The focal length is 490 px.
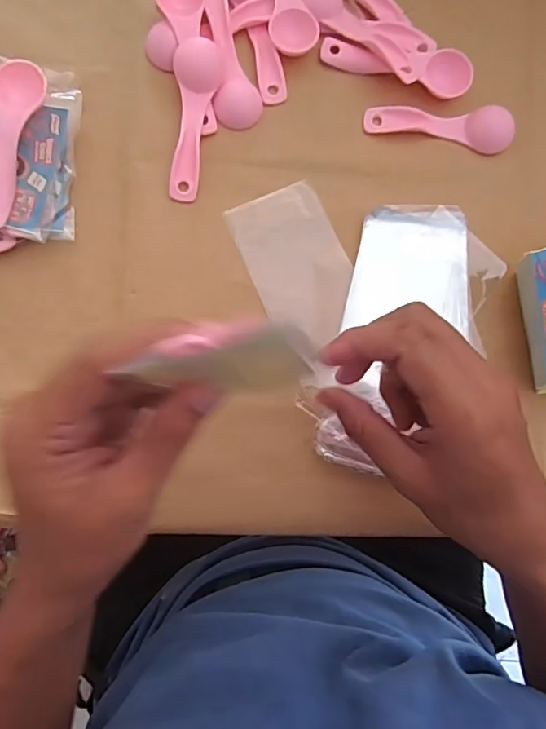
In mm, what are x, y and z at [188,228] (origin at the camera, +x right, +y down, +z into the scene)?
(-61, -98, 354)

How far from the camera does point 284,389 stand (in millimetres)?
340

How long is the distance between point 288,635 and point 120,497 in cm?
18.5

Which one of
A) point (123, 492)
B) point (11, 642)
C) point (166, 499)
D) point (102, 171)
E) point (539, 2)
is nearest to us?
point (123, 492)

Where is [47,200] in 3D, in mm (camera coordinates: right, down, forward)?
(-157, -114, 340)

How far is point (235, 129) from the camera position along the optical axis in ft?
1.205

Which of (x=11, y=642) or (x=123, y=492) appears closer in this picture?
(x=123, y=492)

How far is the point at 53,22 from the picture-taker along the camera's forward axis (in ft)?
1.220

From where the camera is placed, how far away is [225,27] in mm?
362

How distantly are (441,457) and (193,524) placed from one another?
0.174m

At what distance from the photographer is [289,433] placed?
13.35 inches

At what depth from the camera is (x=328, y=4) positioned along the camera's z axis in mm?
373

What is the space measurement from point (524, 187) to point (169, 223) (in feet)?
0.889

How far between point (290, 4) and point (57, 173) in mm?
212

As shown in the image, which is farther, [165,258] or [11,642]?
[165,258]

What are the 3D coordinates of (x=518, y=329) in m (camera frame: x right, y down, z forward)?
(0.179, -0.026, 0.365)

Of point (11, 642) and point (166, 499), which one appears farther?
point (166, 499)

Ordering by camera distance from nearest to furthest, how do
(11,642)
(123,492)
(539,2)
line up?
(123,492)
(11,642)
(539,2)

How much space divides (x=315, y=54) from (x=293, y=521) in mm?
344

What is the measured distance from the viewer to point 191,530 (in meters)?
0.327

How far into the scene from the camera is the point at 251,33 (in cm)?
36.5

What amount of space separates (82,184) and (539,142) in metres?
0.345

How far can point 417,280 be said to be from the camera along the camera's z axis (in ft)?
1.188
